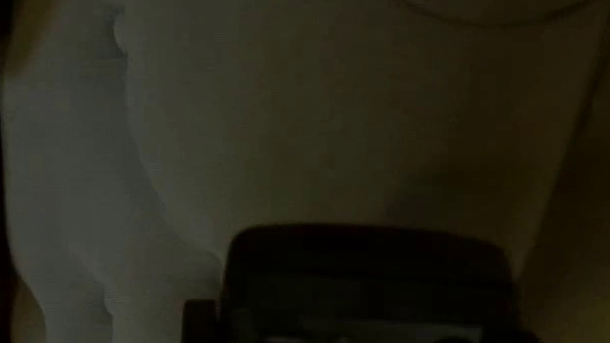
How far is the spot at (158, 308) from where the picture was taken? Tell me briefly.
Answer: Depth: 33.6 centimeters.
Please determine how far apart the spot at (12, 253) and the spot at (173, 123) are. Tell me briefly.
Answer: Around 27.7 centimeters, point to point.
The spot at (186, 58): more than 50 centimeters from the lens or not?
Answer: No
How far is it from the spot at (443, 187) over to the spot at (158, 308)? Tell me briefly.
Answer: Around 16.0 centimeters, point to point.
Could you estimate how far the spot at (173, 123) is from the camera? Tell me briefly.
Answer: Approximately 28.4 centimeters.
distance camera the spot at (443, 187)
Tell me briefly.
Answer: Depth: 23.5 centimeters.
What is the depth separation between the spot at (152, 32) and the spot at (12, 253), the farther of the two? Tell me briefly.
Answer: 21.8 centimeters behind.
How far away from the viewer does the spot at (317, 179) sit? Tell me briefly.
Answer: Somewhere near 24.2 centimeters.
